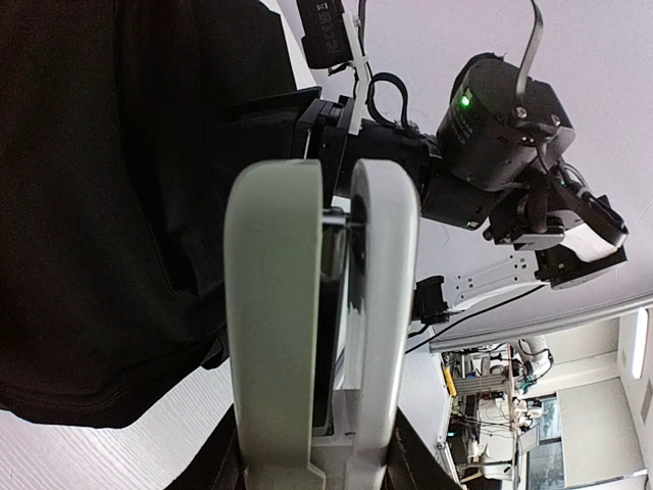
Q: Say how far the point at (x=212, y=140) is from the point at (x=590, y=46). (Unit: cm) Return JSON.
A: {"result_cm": 73.5}
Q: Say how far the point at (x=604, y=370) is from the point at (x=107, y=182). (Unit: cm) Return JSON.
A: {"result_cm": 619.5}
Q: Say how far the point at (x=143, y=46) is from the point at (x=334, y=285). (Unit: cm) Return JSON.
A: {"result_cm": 24.9}
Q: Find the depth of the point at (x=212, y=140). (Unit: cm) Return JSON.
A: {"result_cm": 20.8}
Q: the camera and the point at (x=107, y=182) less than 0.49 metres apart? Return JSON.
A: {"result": true}
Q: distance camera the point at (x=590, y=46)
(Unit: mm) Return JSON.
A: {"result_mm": 468}
